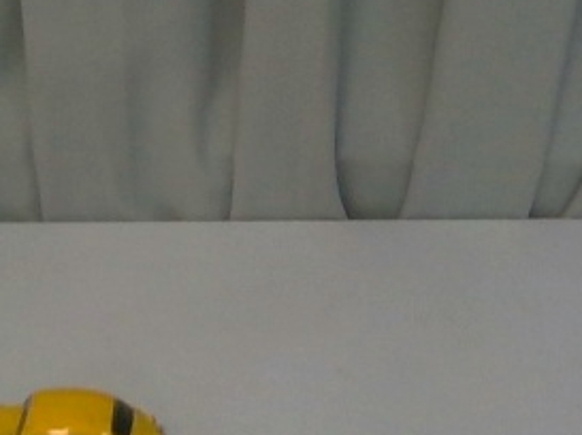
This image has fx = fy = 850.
Input: I'm wondering how far point (531,182) is from point (546,184). I need it in cm. Tell me briefly.
Output: 3.1 cm or so.
Input: Could you estimate how far point (116,212) is from the camera? I need it in cm. Tell me briefly.
Output: Around 60.1 cm.
Input: Could you work out the distance between point (478,259) and point (316,197)? I need it in cm. Tell me briefly.
Output: I get 12.9 cm.
Input: distance from camera to point (531,182)? I need it in cm. Tell me briefly.
Output: It's roughly 60.8 cm from the lens.
Input: How far away does point (546,184) sit from the point where this was shot? I need it in cm. Tell me briefly.
Output: Its depth is about 63.4 cm.
Input: What's the depth of point (173,160) in this frame? I need it in cm. Tell me briefly.
Output: It's 58.9 cm away.
Input: Tell me the distance from the viewpoint to point (316,197). I need it in cm. Tell me briefly.
Output: Around 60.2 cm.
Input: distance from camera to point (478,259)? I need it in cm. Tell me briefly.
Output: Looks like 63.4 cm.
